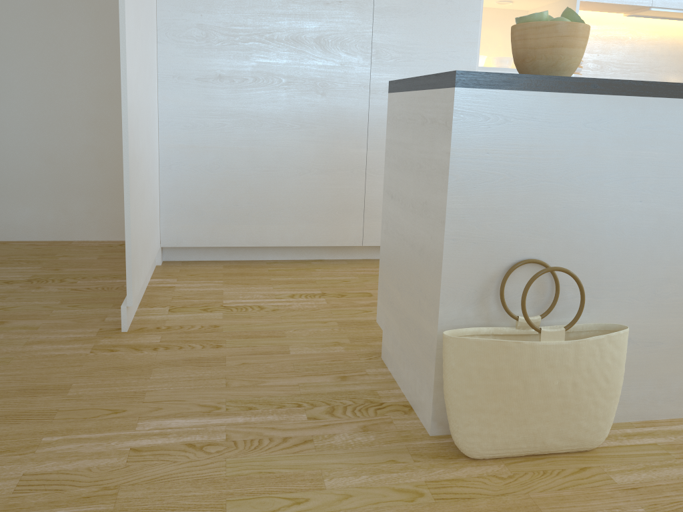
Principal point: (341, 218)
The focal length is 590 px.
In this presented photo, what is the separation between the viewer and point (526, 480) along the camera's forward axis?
1.40 m

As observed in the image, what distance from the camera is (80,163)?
11.6ft

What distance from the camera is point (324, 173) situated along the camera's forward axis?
10.6 ft

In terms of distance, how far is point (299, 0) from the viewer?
3.03m

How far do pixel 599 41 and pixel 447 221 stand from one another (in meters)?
3.18

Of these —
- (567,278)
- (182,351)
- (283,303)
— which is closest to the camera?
(567,278)

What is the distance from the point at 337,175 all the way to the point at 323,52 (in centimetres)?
65

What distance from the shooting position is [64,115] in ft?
11.4

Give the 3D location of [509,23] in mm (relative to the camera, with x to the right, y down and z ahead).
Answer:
(1097, -1276, 3860)

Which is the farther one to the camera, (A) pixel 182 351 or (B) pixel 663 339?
(A) pixel 182 351

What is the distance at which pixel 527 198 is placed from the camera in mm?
1502

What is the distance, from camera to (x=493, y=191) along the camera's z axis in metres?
1.48

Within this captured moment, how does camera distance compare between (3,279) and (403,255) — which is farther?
(3,279)

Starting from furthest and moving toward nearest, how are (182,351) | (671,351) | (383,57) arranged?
(383,57)
(182,351)
(671,351)

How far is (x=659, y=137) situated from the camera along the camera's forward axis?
154 cm

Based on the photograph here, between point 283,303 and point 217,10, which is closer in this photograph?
point 283,303

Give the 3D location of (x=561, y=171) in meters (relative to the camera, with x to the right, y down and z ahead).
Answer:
(0.56, -0.12, 1.51)

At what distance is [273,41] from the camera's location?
3041mm

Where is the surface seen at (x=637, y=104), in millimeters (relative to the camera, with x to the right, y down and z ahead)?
(760, -293, 1513)

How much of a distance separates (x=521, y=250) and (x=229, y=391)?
0.95 m

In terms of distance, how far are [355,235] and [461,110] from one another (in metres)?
1.93

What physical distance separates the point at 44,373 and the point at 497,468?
1381mm

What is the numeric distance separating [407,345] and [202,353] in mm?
738
